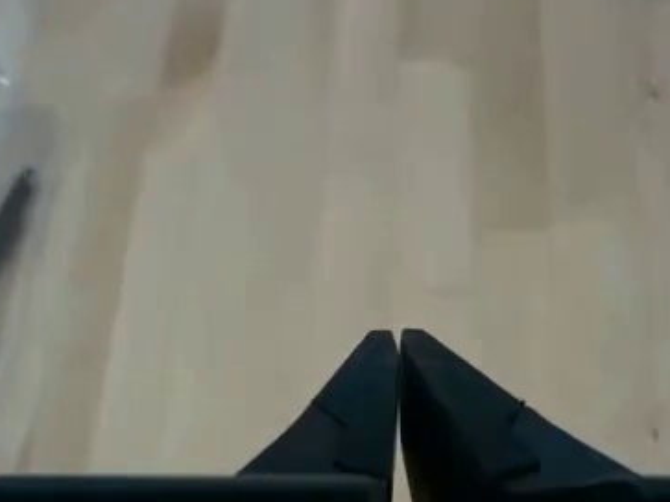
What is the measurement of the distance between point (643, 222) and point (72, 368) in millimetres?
370

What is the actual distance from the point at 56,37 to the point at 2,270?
0.212 m

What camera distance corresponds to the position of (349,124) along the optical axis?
413 millimetres

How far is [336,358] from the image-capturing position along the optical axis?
0.357 metres

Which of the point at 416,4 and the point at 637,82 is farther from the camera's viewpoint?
the point at 416,4

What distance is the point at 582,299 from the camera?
33.4cm

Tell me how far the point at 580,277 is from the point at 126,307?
0.291m

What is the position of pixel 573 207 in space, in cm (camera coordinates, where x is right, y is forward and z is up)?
(14.1, 35.3, 2.5)

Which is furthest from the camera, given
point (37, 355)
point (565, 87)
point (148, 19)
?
point (148, 19)

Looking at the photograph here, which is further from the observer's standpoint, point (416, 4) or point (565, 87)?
point (416, 4)

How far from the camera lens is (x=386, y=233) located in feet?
1.239

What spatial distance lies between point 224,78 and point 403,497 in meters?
0.320

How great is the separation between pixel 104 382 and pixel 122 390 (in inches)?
0.59

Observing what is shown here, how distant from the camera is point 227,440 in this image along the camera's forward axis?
0.356 meters

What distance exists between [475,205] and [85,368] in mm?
276

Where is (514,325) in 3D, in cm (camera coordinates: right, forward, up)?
(10.2, 33.8, -4.3)

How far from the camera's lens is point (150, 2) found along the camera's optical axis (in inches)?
19.85

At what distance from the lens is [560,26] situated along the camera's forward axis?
1.308 feet

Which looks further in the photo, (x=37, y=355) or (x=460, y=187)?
(x=37, y=355)

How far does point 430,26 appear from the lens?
425 millimetres

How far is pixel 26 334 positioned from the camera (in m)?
0.419

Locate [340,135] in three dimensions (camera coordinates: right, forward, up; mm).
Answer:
(4, 412, 79)

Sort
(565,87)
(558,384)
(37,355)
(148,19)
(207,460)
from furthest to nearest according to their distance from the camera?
(148,19), (37,355), (565,87), (207,460), (558,384)
